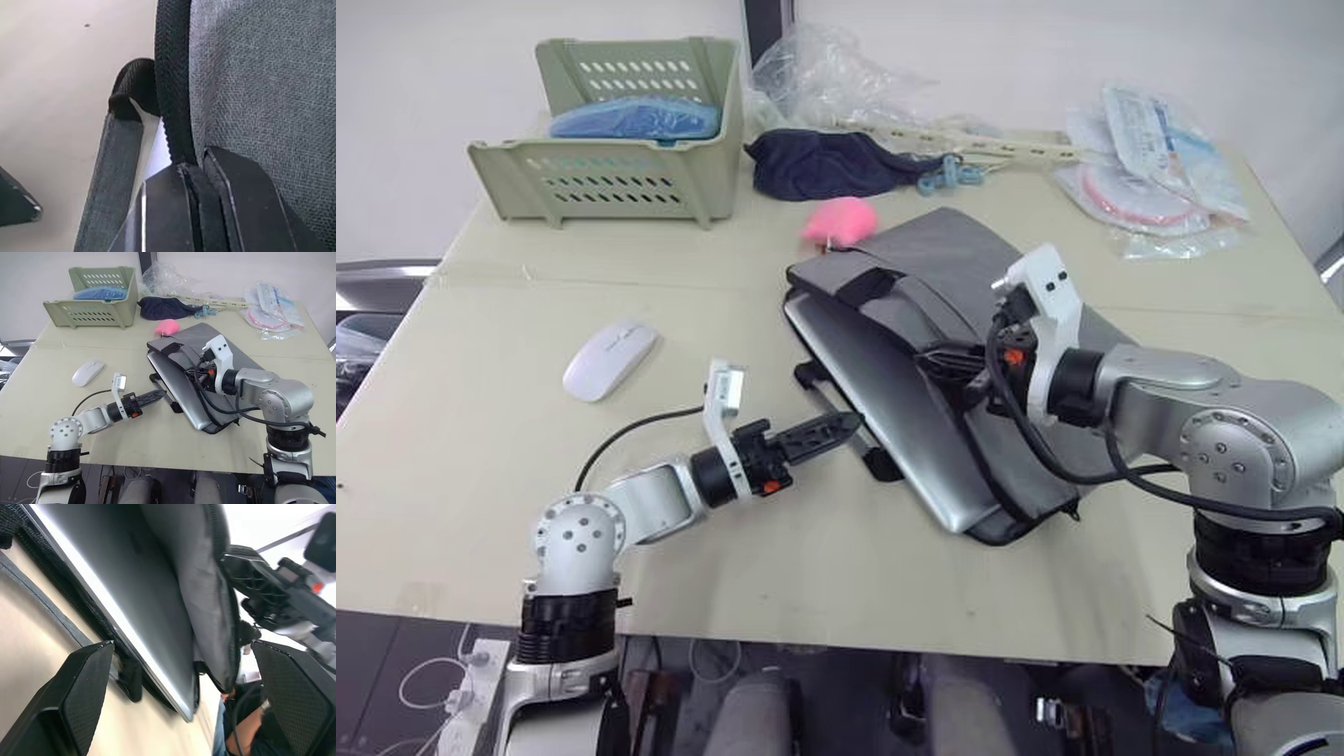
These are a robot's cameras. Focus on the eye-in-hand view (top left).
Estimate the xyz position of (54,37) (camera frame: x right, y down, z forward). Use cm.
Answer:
(-6.9, -5.5, 29.8)

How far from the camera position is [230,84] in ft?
0.360

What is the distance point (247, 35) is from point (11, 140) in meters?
0.178

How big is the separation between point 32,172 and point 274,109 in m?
0.165

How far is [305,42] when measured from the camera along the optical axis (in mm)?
114

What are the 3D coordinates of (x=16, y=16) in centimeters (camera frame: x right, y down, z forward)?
(-9.9, -7.2, 31.7)

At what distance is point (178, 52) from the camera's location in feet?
0.375

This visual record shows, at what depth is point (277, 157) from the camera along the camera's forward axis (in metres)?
0.102

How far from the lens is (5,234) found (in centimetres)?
22.4

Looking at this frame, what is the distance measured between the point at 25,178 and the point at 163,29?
0.150 metres

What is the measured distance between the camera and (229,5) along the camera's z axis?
120 mm

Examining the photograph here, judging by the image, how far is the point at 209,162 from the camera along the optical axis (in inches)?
3.73

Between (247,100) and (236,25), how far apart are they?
0.021m

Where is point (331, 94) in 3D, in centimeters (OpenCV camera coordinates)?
(3.6, -0.7, 10.8)

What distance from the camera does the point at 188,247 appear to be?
65 mm

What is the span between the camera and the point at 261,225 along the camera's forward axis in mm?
69
